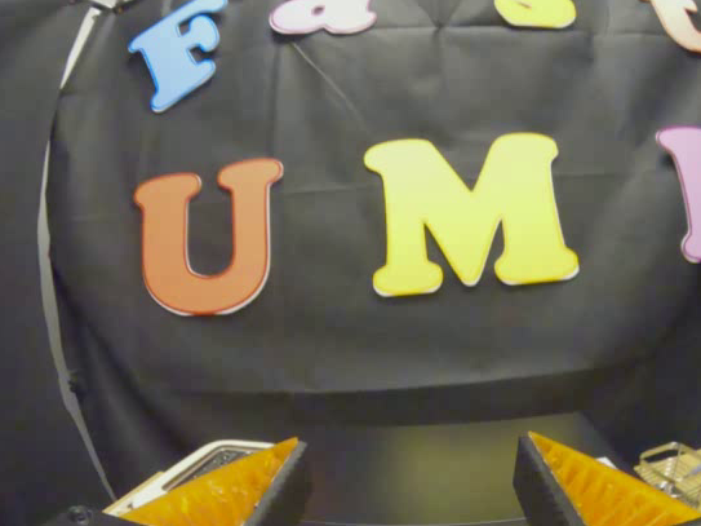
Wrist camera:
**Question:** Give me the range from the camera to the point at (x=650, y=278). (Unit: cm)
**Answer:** 59.0 cm

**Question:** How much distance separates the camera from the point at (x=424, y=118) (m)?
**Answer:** 0.741 m

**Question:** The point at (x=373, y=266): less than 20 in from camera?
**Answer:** No

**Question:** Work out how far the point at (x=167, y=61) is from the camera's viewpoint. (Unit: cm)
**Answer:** 85.0 cm

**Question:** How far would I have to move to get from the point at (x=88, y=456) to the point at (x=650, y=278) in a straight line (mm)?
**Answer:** 1238 mm

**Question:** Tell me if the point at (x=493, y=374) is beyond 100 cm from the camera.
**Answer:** No

